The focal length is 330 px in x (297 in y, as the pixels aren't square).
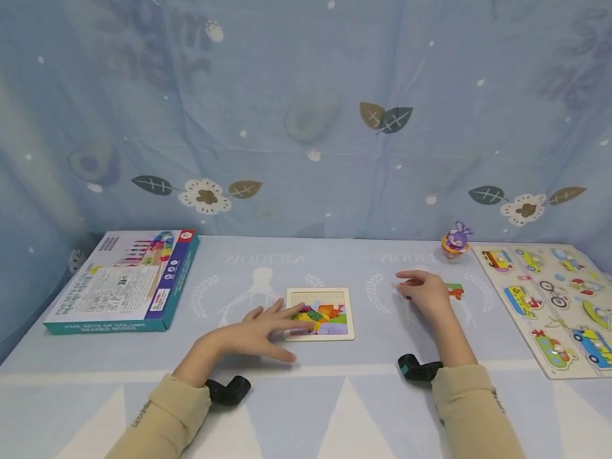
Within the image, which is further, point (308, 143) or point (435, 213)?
point (435, 213)

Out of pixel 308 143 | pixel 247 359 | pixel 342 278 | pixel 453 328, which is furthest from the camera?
pixel 342 278

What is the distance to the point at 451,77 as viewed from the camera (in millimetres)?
475

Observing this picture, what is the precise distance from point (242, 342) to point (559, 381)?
1.495ft

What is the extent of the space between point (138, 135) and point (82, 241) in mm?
317

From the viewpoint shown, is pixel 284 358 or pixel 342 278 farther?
pixel 342 278

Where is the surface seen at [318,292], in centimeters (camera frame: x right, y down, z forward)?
(2.3, 12.3, 59.4)

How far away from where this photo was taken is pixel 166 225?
70.2cm

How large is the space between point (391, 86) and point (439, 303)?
1.199 feet

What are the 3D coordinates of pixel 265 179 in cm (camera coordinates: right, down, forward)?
(-7.3, -10.3, 62.0)

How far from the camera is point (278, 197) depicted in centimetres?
64.6

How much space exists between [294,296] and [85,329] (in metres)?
0.318

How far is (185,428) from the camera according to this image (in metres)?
0.382

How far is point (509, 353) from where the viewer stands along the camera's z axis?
500mm

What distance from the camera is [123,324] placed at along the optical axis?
526 mm

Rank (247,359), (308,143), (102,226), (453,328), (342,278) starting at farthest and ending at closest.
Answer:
(102,226), (342,278), (308,143), (247,359), (453,328)

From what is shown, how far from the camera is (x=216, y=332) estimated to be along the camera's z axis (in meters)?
0.451

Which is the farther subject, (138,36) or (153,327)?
(153,327)

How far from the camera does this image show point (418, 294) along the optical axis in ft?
1.703

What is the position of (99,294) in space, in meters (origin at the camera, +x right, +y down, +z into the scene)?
(-0.325, 0.113, 0.553)

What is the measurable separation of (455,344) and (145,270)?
0.505m

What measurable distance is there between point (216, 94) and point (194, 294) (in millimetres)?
365

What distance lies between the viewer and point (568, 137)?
0.530m
